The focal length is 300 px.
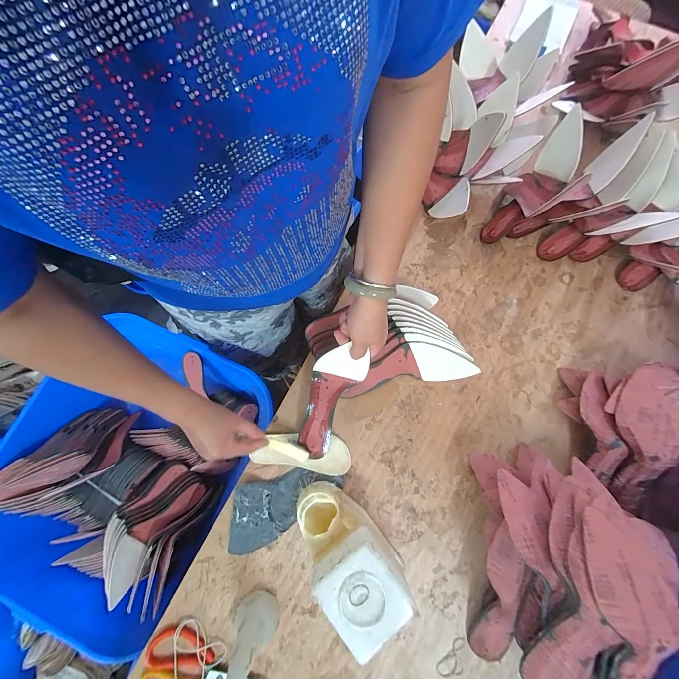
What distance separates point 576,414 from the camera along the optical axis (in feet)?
1.797

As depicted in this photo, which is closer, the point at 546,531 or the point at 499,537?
the point at 546,531

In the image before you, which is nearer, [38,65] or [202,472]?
[38,65]

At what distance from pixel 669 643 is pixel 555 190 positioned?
0.668 meters

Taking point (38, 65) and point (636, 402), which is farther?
point (636, 402)

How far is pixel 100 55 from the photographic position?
13.1cm

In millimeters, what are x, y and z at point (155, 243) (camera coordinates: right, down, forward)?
(-127, -66, 208)

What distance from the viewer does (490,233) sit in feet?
2.100

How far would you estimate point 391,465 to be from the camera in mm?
557

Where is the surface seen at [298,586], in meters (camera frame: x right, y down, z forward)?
(-0.069, 0.421, 0.515)

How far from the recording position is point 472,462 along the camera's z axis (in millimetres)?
556

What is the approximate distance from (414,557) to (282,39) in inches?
26.34

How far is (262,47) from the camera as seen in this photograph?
0.153 metres

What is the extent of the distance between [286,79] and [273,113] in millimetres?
18

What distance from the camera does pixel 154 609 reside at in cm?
58.6

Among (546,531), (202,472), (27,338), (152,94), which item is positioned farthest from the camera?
(202,472)

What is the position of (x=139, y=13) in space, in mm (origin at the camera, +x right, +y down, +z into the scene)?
(-87, -142, 131)

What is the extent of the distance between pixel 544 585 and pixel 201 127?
627 mm

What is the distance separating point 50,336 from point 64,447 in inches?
21.29

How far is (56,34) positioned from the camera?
122mm

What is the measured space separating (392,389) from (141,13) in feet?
1.791

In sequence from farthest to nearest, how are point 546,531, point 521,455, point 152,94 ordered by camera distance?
point 521,455, point 546,531, point 152,94

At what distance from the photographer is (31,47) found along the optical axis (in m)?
0.120
